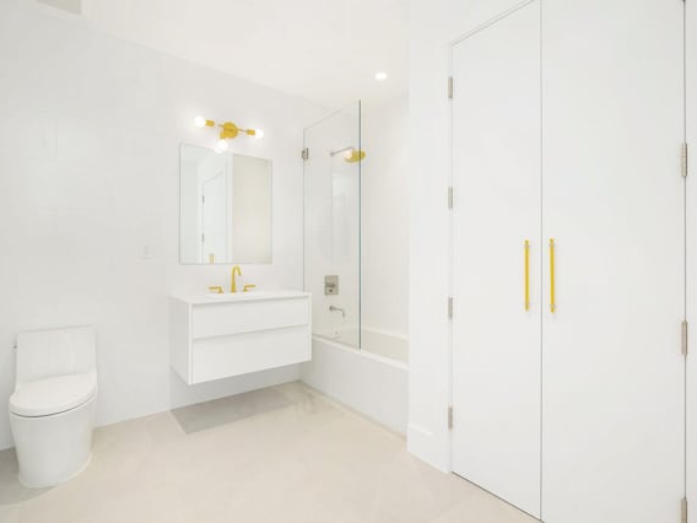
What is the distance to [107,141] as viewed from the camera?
236cm

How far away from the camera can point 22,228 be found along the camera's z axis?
6.88 ft

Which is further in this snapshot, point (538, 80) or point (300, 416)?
point (300, 416)

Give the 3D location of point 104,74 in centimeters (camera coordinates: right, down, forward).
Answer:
(-162, -124, 235)

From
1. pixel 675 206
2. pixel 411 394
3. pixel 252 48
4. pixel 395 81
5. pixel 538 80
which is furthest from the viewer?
pixel 395 81

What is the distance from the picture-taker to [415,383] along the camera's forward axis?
6.79 feet

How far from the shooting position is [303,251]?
11.0 ft

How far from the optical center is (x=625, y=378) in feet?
4.27

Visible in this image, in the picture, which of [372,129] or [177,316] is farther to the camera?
[372,129]

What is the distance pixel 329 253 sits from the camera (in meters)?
3.11

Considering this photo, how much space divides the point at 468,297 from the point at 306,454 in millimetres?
1270

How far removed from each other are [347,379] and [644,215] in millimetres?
2047

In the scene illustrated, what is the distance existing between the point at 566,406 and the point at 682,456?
347 mm

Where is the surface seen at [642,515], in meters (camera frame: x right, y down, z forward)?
(1.02, 0.88, 1.26)

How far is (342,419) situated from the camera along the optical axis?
2.50 metres

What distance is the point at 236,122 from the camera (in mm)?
2921

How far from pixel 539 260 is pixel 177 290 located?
93.5 inches

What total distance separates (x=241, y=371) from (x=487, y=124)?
6.80 feet

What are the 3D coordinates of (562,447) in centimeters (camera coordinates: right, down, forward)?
(86, 75, 147)

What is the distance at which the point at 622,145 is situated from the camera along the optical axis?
1.31 m

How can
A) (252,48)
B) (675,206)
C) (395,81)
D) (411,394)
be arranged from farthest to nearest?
(395,81)
(252,48)
(411,394)
(675,206)

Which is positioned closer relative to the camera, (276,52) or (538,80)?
(538,80)

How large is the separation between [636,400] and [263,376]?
8.40ft
